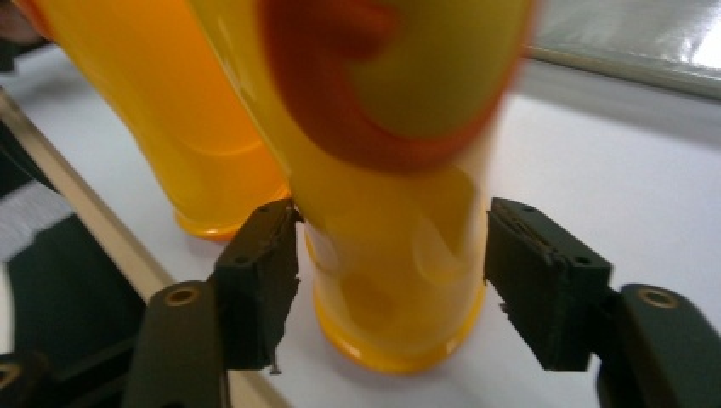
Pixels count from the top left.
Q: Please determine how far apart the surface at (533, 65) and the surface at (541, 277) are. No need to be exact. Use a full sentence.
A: As the crow flies, the surface at (533, 65) to the surface at (541, 277) is 23 centimeters.
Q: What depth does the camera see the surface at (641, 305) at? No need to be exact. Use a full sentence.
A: From where the picture was taken, the surface at (641, 305) is about 6 centimeters away.
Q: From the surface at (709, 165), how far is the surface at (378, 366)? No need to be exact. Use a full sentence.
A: distance from the surface at (709, 165) to the surface at (378, 366) is roughly 19 centimeters
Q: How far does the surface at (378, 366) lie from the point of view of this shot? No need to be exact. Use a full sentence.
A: The photo places the surface at (378, 366) at a depth of 14 centimeters.
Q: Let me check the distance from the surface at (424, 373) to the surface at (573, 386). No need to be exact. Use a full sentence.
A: The real-world distance between the surface at (424, 373) and the surface at (573, 386) is approximately 5 centimeters.
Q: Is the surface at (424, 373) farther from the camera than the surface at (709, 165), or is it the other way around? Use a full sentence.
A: Given the surface at (424, 373) and the surface at (709, 165), the farther one from the lens is the surface at (709, 165).
